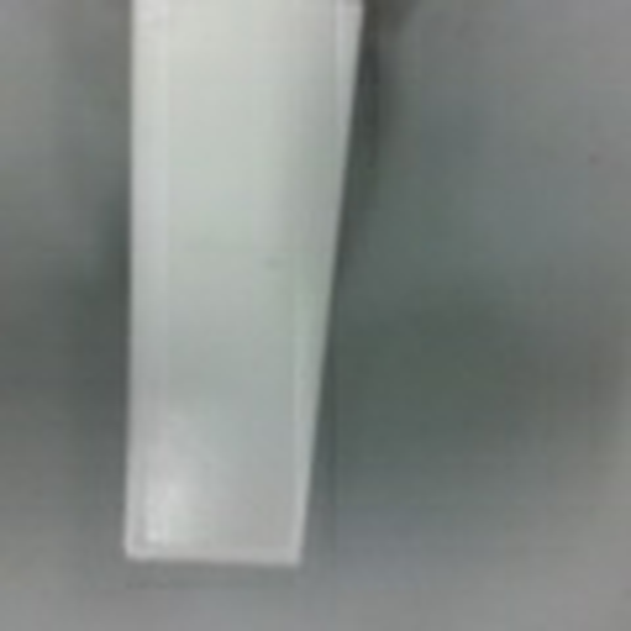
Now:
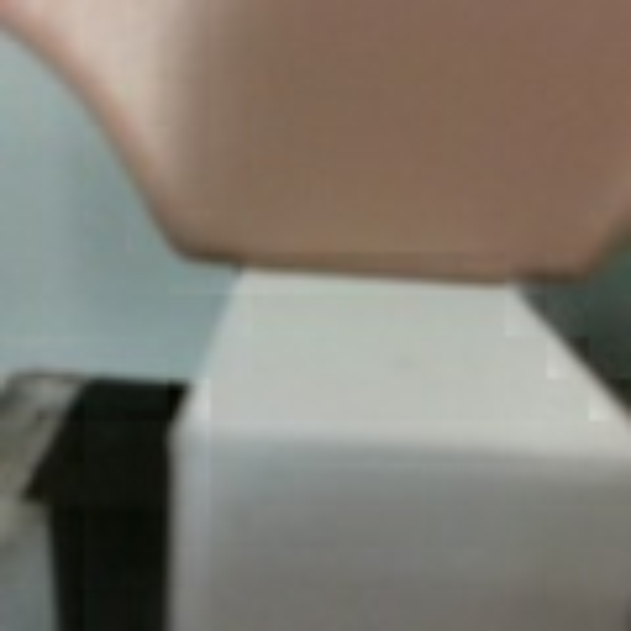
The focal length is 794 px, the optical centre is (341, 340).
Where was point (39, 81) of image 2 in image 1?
out of view
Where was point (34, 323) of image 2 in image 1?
out of view
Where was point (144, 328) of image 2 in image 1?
out of view
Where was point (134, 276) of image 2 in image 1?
out of view
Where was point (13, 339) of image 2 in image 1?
out of view
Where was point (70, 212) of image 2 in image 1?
out of view
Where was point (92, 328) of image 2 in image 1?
out of view
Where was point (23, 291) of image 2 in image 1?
out of view
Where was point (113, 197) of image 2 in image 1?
out of view
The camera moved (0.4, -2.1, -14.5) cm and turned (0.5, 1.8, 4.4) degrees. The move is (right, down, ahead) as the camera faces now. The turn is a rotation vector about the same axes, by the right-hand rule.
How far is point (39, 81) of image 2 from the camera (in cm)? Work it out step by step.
In image 1: out of view, so can't triangulate
Depth by eye: about 22.6 cm
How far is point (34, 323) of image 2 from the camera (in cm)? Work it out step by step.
In image 1: out of view, so can't triangulate
Depth by eye: about 25.0 cm
